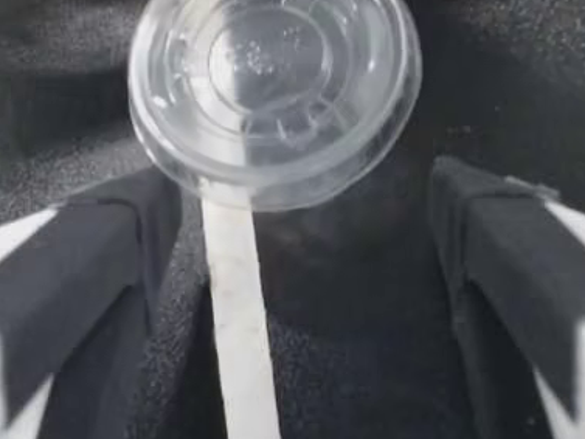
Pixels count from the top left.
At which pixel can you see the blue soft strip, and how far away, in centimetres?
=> Not in frame.
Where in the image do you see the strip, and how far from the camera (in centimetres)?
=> 241,345, 16.0 cm
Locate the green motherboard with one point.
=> No green motherboard in view.
